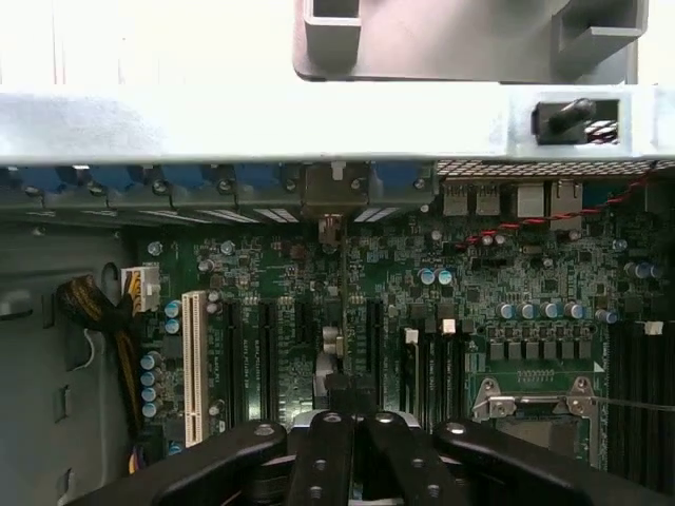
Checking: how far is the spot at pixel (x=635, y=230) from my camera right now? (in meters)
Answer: Estimated at 0.242 m.
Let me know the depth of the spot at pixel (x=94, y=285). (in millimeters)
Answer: Somewhere near 177 mm.
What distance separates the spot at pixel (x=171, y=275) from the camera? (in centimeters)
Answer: The spot at pixel (x=171, y=275) sits about 23.7 cm away.
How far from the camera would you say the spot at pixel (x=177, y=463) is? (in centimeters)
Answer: I'd estimate 8.6 cm.
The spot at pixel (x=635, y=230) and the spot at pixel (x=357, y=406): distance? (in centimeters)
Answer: Roughly 20.9 cm.
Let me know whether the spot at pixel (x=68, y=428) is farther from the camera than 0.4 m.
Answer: nope
